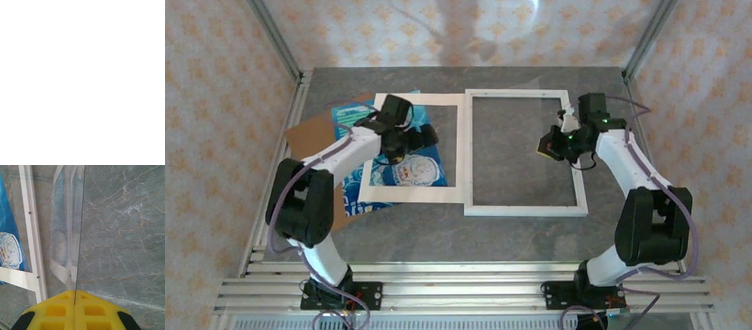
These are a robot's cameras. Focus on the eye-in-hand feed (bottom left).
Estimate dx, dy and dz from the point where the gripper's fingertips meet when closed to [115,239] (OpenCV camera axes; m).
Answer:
(0.054, -0.047, 0.107)

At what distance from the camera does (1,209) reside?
0.372 meters

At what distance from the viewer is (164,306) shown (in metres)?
0.179

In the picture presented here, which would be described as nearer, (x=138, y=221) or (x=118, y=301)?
(x=138, y=221)

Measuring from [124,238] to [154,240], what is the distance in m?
0.037

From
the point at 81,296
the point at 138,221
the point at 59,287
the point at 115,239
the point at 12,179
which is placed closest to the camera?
the point at 81,296

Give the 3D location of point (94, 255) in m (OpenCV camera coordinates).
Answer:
(0.019, 0.013, 0.226)

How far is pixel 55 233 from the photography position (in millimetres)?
268

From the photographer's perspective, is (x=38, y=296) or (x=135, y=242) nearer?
(x=135, y=242)

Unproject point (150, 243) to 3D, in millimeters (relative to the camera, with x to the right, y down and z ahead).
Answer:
(87, -5, 176)

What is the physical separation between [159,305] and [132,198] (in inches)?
5.78

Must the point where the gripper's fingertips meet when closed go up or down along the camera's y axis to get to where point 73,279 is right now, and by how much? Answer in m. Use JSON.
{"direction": "down", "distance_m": 0.028}

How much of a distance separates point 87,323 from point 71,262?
0.201 m

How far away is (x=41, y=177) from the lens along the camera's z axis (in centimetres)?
26.4

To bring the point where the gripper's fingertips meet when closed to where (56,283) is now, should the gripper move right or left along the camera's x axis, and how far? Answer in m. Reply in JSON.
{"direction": "left", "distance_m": 0.052}

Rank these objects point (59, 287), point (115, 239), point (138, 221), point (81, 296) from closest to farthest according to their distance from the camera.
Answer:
point (81, 296) → point (138, 221) → point (115, 239) → point (59, 287)

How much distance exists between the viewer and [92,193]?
20.8cm

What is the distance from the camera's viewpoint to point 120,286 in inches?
8.18

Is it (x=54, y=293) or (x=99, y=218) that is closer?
(x=99, y=218)

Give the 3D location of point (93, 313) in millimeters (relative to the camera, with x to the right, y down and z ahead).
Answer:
(6, 36, 74)

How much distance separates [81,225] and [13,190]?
222 mm

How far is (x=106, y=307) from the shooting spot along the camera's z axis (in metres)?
0.069

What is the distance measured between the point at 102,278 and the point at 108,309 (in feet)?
0.519

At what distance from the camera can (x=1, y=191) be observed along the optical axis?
35.7cm

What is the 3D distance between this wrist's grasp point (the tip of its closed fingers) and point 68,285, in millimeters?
184

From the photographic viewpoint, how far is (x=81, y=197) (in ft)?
0.732

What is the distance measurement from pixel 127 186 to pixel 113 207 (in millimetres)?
31
